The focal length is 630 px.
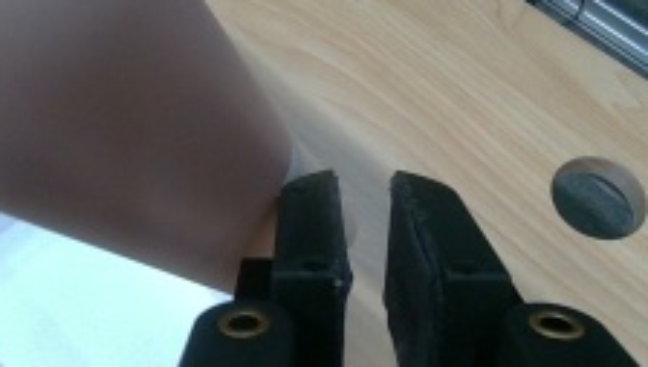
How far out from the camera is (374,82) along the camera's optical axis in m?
0.375

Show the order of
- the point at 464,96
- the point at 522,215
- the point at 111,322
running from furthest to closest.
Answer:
1. the point at 464,96
2. the point at 522,215
3. the point at 111,322

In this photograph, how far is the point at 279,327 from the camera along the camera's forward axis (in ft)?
0.232

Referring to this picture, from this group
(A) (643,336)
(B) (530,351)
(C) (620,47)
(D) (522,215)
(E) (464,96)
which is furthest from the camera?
(C) (620,47)

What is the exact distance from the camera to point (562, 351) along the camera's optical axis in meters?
0.067

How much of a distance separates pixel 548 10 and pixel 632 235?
38.26 inches

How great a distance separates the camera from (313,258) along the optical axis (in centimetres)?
8.0

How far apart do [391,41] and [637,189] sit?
16.2cm

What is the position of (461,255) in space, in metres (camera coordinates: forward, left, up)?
(0.080, -0.017, -0.009)

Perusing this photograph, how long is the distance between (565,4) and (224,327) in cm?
126.9

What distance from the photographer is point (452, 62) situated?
0.382m

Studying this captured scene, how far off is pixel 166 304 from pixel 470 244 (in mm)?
138

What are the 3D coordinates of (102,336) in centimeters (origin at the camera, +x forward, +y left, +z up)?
(19.3, 6.9, -4.8)

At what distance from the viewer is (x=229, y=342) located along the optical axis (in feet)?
0.222

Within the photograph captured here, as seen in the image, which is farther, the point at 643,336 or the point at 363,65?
the point at 363,65

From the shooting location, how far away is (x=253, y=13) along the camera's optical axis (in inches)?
15.79

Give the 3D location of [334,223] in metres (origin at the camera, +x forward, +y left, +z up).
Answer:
(0.091, -0.001, -0.006)

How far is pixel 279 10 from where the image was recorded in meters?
0.402

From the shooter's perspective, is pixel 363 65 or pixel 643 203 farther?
pixel 363 65

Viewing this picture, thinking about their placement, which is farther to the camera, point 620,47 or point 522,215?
point 620,47

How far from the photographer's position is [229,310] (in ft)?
0.243

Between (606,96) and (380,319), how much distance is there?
0.622 feet
